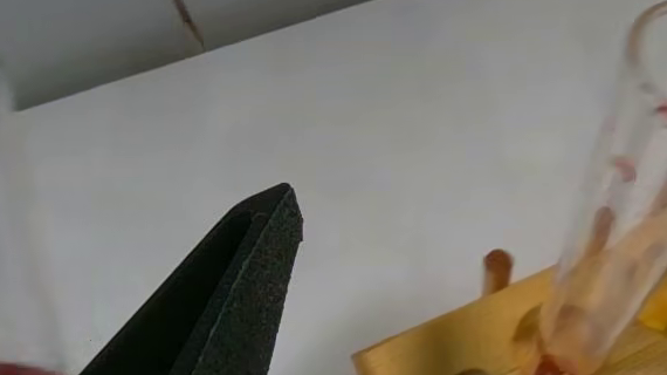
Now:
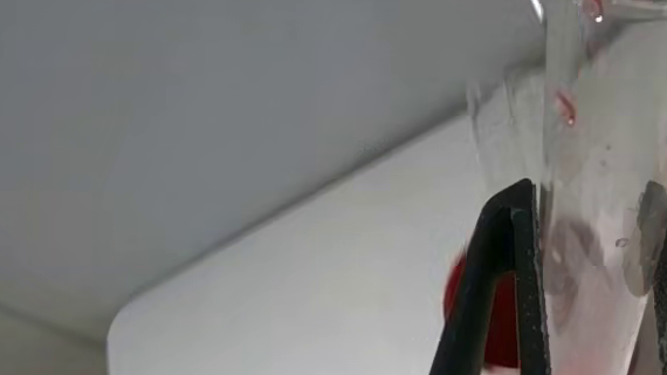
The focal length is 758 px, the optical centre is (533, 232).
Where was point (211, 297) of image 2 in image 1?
out of view
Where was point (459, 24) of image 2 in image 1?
out of view
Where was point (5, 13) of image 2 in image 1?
out of view
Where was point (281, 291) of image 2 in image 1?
out of view
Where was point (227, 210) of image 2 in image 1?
out of view
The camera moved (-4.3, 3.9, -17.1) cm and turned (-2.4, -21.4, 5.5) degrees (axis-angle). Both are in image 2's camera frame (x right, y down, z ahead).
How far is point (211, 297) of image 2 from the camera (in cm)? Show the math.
Same point in image 1: out of view, so can't triangulate
Depth ≈ 53.5 cm
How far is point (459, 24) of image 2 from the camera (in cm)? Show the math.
Same point in image 1: out of view, so can't triangulate
Depth ≈ 47.5 cm
